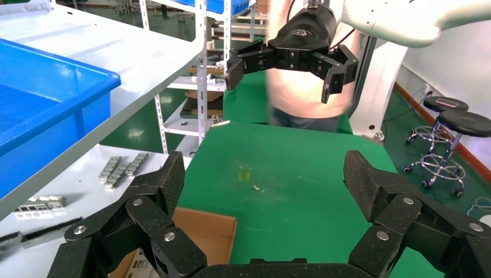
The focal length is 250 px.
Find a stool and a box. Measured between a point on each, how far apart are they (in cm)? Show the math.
Stool: at (466, 123), depth ≈ 168.2 cm
Box: at (208, 227), depth ≈ 52.9 cm
Offset across the image ≈ 159.3 cm
Depth offset = 168.2 − 52.9 = 115.3 cm
Total distance = √(offset across the image² + depth offset²) = √(159.3² + 115.3²) = 196.6 cm
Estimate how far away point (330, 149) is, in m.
0.82
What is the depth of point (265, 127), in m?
0.92
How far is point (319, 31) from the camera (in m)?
0.32
